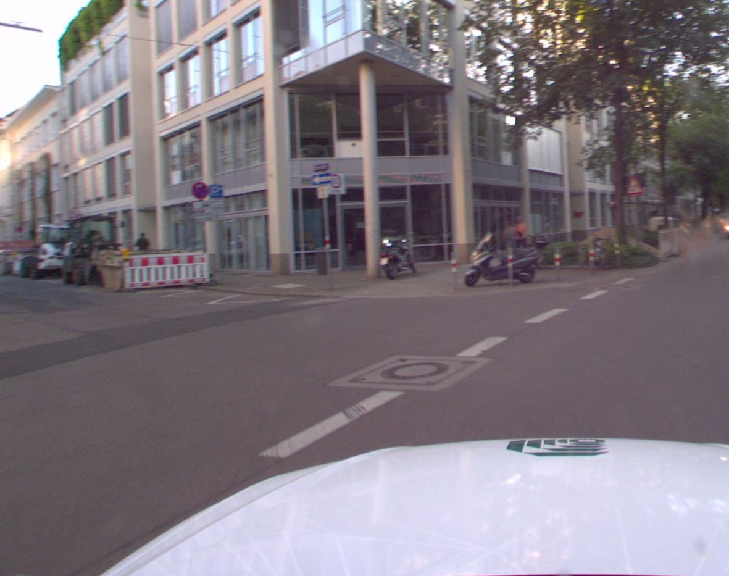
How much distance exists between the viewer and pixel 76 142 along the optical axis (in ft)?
155

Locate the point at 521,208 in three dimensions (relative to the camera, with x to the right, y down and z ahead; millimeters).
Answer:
(7335, -3590, 27242)

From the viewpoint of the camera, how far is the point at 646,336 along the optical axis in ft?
21.9

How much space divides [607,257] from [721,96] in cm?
1003

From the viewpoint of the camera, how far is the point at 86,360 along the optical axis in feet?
30.8

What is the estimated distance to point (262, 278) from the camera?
876 inches

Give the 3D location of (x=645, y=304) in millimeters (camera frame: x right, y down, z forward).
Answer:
(4584, 349, 9147)

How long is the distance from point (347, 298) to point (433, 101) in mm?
13282

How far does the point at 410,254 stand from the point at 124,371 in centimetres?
1188

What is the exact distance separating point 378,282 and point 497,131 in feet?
43.2

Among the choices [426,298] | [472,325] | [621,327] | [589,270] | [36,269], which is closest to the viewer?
[621,327]

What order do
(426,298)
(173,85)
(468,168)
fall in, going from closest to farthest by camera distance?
(426,298) < (468,168) < (173,85)

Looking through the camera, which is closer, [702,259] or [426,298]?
[426,298]

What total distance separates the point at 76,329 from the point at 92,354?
3229 millimetres

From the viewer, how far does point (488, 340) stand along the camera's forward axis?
7.62 m

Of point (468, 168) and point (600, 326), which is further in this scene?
point (468, 168)

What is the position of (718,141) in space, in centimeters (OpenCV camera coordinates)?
(2459, -992, 3657)

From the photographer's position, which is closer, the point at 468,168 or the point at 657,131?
the point at 468,168

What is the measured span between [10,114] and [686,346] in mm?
79506

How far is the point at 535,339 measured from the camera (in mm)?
7484

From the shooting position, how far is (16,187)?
7183 cm

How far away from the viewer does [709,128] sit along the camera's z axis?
124ft

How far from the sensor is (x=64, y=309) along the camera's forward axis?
1699 centimetres
